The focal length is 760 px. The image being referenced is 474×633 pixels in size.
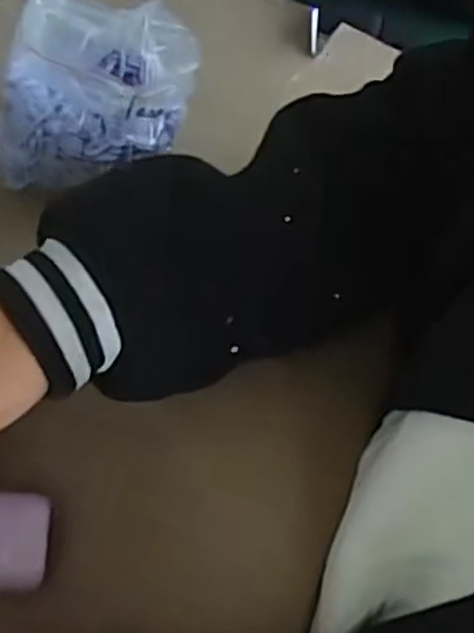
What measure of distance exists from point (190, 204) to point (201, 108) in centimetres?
18.2

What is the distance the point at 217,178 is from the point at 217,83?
0.642ft

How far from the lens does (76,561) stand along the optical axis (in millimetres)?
365

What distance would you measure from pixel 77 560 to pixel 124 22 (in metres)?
0.300

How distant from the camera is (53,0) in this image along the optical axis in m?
0.434

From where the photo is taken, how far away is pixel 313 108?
38.9 centimetres

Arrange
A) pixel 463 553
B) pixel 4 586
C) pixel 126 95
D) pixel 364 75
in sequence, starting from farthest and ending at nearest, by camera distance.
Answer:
pixel 364 75, pixel 126 95, pixel 4 586, pixel 463 553

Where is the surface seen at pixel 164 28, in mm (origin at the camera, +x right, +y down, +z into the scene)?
(-43, -170, 442)

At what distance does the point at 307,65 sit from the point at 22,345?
323 mm

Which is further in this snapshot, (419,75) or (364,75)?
(364,75)

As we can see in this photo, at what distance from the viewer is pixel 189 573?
1.219ft

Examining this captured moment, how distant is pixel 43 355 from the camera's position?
0.309 meters

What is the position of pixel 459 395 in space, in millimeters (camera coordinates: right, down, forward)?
(78, 27, 274)

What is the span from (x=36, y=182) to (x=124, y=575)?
9.02 inches

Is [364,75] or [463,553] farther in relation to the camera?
[364,75]

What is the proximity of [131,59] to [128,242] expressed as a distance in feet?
0.456

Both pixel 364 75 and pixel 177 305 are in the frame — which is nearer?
pixel 177 305

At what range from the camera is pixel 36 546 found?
0.351 meters

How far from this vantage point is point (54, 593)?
1.178ft

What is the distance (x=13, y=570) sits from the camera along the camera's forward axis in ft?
1.134

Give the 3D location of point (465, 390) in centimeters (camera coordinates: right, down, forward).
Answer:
(7.9, 2.6, 27.0)

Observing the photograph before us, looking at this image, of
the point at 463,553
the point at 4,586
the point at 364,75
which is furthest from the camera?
the point at 364,75

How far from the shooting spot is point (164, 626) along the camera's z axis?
1.194 feet
